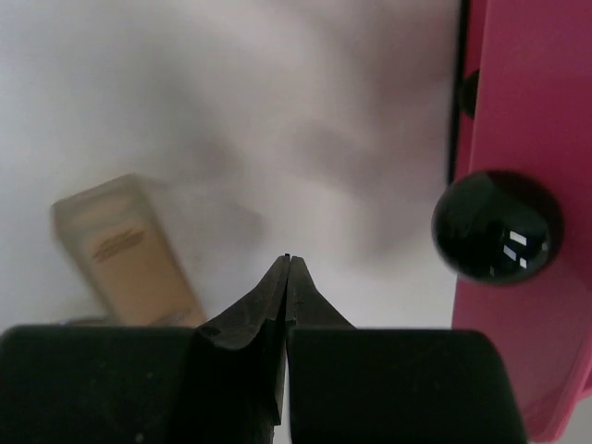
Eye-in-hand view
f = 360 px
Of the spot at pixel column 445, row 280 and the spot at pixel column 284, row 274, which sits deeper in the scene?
spot at pixel column 445, row 280

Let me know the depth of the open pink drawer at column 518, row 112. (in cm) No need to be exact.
10

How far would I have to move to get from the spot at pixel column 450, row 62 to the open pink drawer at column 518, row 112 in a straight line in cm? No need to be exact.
14

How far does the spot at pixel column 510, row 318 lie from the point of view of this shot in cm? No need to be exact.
12

